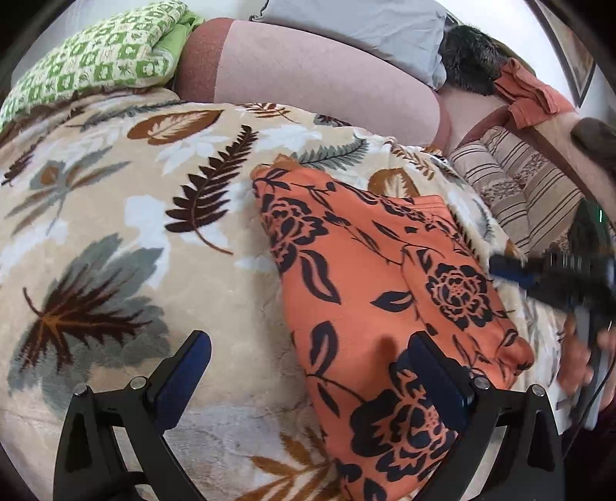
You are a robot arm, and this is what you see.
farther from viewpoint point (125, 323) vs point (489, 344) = point (489, 344)
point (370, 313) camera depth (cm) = 11.9
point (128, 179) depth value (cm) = 18.4
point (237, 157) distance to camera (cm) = 25.7
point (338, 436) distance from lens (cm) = 9.5
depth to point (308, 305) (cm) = 12.6
